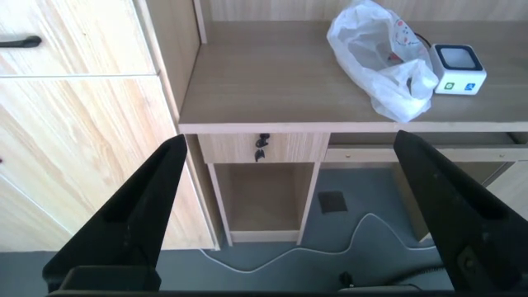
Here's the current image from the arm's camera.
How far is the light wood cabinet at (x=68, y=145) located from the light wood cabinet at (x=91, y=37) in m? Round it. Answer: 0.27
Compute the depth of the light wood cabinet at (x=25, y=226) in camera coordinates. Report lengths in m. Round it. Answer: 0.81
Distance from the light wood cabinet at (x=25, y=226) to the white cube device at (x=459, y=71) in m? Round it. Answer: 1.23
